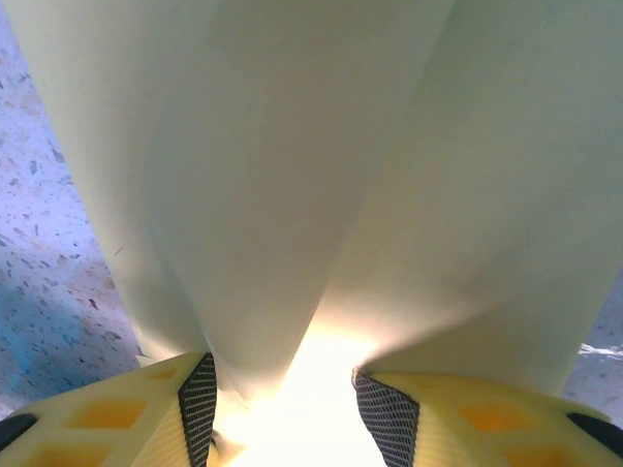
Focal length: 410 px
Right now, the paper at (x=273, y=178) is 5 centimeters from the gripper tips.
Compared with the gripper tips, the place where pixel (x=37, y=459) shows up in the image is lower.
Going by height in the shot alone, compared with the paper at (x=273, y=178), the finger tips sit lower.
